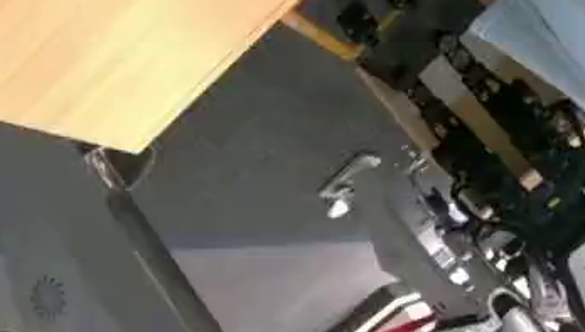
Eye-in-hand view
The camera depth at pixel x=568, y=263 is one hundred ninety-five centimetres.
Measured in 3D, the distance from pixel x=568, y=263 to pixel x=459, y=297 is one hundred forty-four centimetres.
Checking pixel x=454, y=80 against pixel x=343, y=142, the farther from the camera turns out to be pixel x=343, y=142.
By my estimate, pixel x=302, y=187 is three hundred thirty-nine centimetres from the camera.
The z-distance from the camera to pixel x=113, y=327 is one hundred thirty-nine centimetres.
The estimated distance from pixel x=302, y=187 to pixel x=343, y=142 is twenty-nine centimetres.
Looking through the camera, pixel x=459, y=297 is about three hundred thirty-four centimetres away.
Between pixel x=223, y=204 and pixel x=454, y=80, the distance is one hundred fourteen centimetres.
